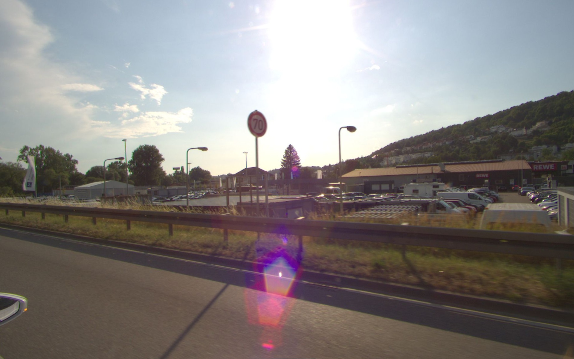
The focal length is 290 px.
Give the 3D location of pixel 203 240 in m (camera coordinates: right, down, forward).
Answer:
(-2.02, 1.27, 7.06)

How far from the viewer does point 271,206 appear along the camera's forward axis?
14351 millimetres

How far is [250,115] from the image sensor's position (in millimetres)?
6934

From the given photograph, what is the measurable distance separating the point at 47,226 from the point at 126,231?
3.94 meters

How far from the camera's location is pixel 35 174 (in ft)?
115

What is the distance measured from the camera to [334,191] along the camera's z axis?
57.0 metres

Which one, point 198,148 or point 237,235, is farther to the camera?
point 198,148

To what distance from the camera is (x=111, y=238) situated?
8.00 meters

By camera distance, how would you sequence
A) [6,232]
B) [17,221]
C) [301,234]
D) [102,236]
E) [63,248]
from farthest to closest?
[17,221]
[6,232]
[102,236]
[63,248]
[301,234]

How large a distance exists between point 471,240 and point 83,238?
9651 mm

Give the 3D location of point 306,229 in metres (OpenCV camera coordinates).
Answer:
(0.37, 0.80, 5.55)

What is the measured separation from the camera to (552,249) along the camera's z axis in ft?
12.3

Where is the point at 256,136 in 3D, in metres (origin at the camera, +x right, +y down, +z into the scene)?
(-0.74, -1.12, 7.05)

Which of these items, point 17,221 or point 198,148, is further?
point 198,148

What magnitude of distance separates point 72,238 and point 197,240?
454 cm

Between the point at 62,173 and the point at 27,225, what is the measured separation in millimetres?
29230

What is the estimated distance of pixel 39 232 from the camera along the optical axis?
9840mm

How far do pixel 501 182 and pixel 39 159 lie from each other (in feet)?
304

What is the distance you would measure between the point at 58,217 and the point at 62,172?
2799 centimetres

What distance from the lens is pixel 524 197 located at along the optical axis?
50.6 m

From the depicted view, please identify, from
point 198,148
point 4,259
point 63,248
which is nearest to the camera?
point 4,259

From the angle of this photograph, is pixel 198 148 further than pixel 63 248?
Yes

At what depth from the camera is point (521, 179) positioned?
7189 cm
